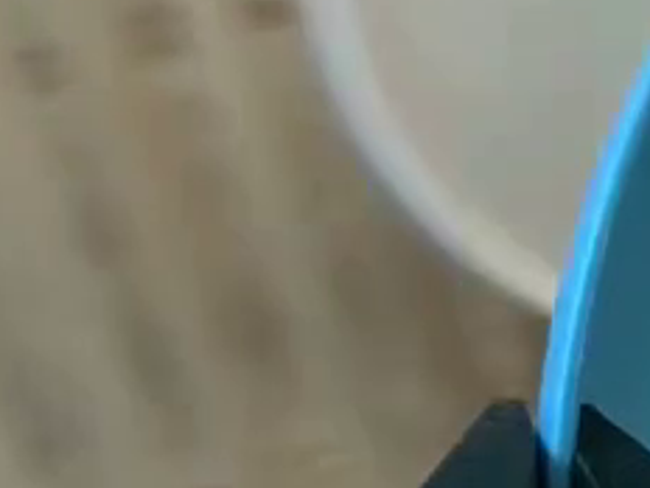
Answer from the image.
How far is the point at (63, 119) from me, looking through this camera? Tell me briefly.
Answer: From the lens, the point at (63, 119) is about 39.3 centimetres away.
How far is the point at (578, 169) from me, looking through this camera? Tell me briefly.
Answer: From the lens, the point at (578, 169) is about 20.9 centimetres away.
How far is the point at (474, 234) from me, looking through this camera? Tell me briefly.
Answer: From the lens, the point at (474, 234) is about 19.5 centimetres away.
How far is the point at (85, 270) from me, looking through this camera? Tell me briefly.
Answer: From the lens, the point at (85, 270) is about 39.1 centimetres away.
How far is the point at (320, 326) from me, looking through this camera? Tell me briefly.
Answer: From the lens, the point at (320, 326) is about 39.7 centimetres away.
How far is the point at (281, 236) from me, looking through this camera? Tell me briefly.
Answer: From the lens, the point at (281, 236) is about 39.8 centimetres away.
